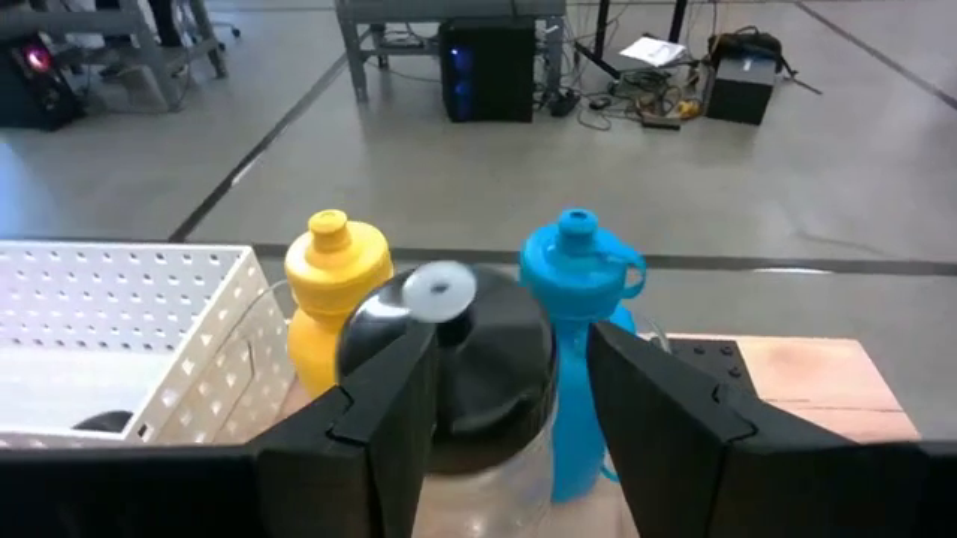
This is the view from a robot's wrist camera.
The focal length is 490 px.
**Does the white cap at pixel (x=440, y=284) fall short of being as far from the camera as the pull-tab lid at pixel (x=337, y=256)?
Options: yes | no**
yes

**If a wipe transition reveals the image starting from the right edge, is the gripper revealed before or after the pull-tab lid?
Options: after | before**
before

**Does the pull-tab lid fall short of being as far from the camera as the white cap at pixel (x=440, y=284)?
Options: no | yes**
no

